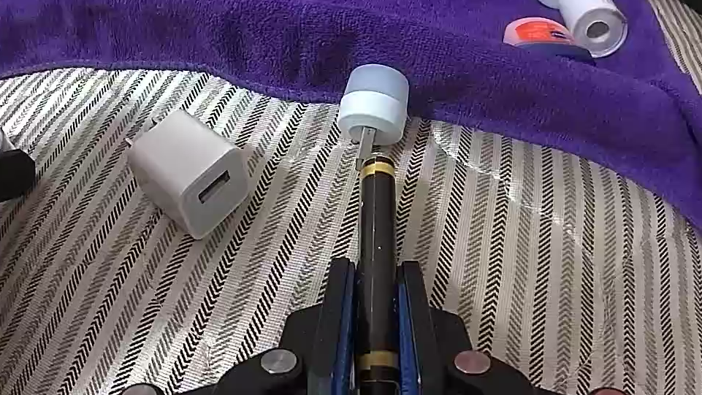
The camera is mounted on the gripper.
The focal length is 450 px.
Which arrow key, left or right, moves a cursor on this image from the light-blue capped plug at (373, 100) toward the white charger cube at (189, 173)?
left
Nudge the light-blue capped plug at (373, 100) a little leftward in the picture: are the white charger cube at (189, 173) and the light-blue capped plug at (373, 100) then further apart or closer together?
closer together
